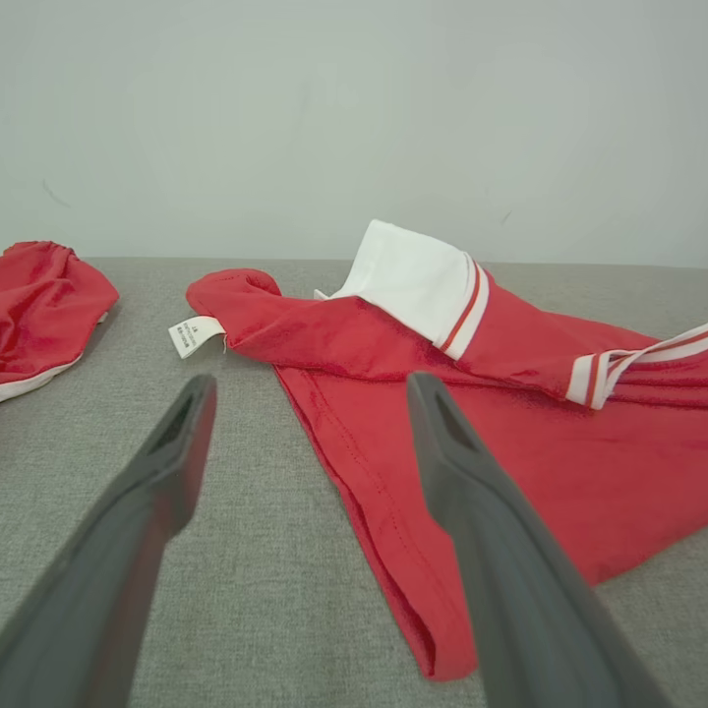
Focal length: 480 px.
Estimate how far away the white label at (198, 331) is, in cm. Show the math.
True size ≈ 2.9 cm
Edges: (174, 344), (218, 321)
Size in pixels = √((218 − 174)² + (344 − 321)²) = 50 px
Depth = focal length × true size / size in pixels = 480 × 2.9 / 50 = 27.8 cm
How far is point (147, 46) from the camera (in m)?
0.495
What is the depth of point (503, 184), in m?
0.571
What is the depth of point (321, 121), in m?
0.534
